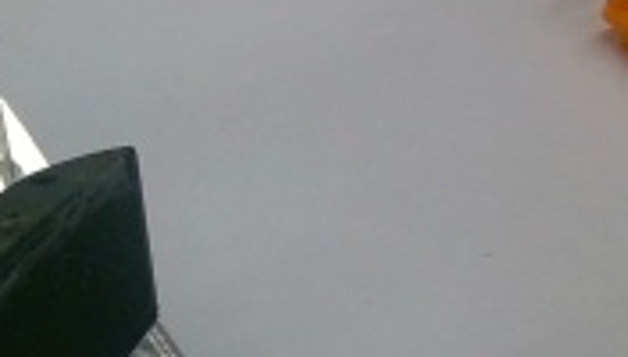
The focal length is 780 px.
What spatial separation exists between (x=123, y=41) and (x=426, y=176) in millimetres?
158

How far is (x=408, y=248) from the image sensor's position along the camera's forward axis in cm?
28.8

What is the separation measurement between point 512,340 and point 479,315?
0.047 ft

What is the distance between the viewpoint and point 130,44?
0.38m

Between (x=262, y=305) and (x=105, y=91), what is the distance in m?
0.13

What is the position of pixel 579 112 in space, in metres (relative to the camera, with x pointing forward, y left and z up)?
(0.356, -0.127, 0.032)

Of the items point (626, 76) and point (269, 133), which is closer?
point (269, 133)

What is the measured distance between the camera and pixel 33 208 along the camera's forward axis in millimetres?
81

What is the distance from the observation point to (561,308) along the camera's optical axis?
0.27m

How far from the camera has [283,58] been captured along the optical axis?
374 millimetres

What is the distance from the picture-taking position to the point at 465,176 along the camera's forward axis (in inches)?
12.57

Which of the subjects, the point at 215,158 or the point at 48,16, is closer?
the point at 215,158

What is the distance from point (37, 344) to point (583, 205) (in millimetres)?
271

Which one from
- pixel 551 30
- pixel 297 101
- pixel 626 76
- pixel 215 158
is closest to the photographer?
pixel 215 158

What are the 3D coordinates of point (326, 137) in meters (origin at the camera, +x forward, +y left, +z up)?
(0.332, -0.007, 0.017)

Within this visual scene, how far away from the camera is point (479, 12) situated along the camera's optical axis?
0.42m

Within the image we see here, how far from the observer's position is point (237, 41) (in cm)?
38.3

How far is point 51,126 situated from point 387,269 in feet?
0.48

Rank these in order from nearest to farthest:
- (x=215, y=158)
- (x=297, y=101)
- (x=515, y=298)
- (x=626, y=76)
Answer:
(x=515, y=298)
(x=215, y=158)
(x=297, y=101)
(x=626, y=76)

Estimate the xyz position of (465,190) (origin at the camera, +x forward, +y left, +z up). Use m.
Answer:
(0.313, -0.063, -0.005)

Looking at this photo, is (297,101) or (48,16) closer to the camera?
(297,101)

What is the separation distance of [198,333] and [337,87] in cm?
14.6

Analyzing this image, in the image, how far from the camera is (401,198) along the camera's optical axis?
0.31 metres
